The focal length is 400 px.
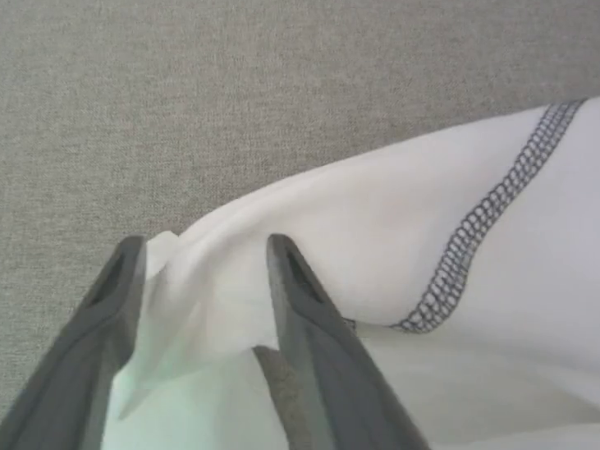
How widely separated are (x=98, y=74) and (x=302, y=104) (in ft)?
0.359

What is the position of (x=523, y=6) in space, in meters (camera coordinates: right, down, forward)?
(0.111, -0.109, 0.211)

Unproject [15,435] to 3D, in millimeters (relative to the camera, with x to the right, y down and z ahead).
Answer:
(-40, 30, 53)

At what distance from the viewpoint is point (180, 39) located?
0.201 meters

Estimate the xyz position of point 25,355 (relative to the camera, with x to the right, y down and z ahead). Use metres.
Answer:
(-0.106, 0.052, 0.144)

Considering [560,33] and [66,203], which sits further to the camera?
[560,33]

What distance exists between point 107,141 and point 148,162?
0.026 metres

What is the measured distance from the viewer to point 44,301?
0.496ft

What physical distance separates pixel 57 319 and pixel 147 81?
4.72 inches

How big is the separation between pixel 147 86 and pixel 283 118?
0.072m

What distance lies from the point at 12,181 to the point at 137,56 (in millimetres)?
90

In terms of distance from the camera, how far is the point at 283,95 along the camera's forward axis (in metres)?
0.187

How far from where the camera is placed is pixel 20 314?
0.490 ft

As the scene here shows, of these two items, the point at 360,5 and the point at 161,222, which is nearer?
the point at 161,222

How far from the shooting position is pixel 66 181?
0.557ft

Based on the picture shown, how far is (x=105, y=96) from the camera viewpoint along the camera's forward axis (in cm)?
18.7

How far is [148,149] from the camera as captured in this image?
0.576 ft

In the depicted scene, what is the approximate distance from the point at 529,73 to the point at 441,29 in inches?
1.76

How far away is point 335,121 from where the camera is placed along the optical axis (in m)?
0.182

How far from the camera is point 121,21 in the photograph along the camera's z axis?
20.6 cm

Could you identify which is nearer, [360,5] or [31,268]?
[31,268]
